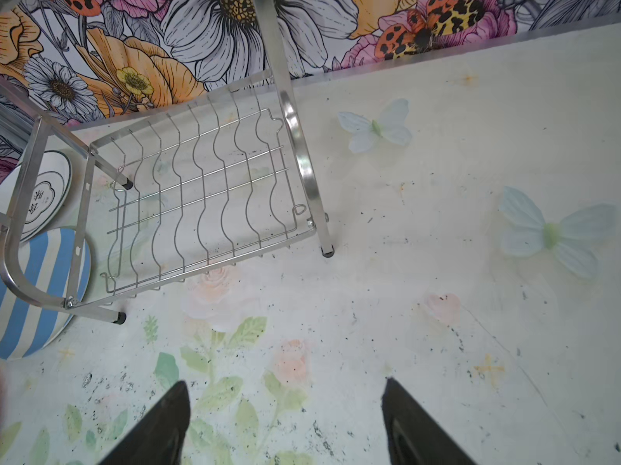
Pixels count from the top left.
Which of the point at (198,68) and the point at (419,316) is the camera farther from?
point at (198,68)
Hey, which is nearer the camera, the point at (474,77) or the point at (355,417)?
point at (355,417)
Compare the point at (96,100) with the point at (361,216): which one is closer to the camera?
point at (361,216)
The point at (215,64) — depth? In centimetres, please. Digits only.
47.1
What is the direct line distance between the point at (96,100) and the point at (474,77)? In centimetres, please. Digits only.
70.1
